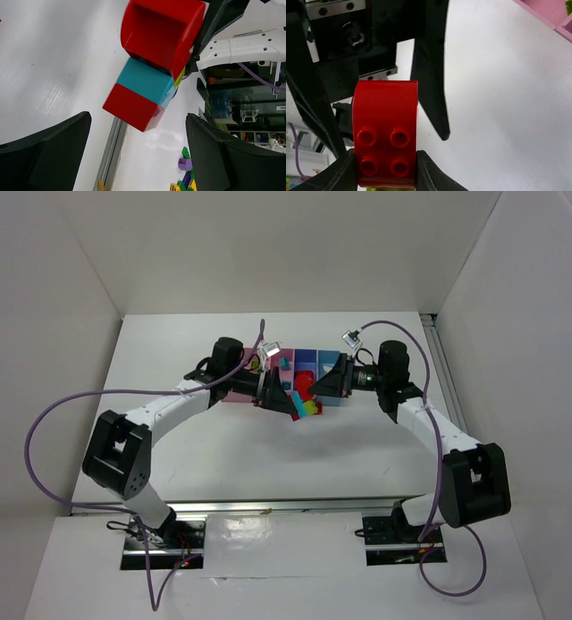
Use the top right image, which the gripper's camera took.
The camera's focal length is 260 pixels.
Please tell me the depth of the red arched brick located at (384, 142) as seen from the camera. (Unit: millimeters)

126 mm.

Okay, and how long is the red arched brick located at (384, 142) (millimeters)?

55 mm.

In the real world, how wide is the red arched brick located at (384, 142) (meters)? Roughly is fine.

0.03 m.

